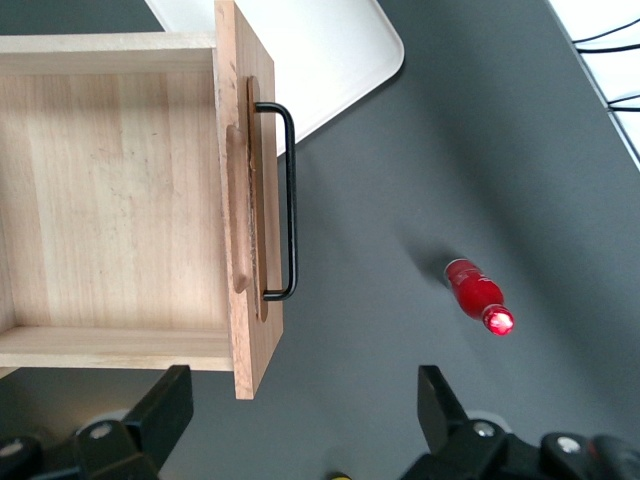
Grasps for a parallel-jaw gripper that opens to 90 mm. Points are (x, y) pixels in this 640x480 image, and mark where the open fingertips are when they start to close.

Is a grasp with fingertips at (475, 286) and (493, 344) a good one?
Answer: Yes

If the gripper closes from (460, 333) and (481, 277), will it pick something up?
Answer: No

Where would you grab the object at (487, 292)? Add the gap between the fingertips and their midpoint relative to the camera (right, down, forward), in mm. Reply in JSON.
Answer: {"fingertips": [[460, 321], [514, 290]], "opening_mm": 68, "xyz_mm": [180, 73, 425]}

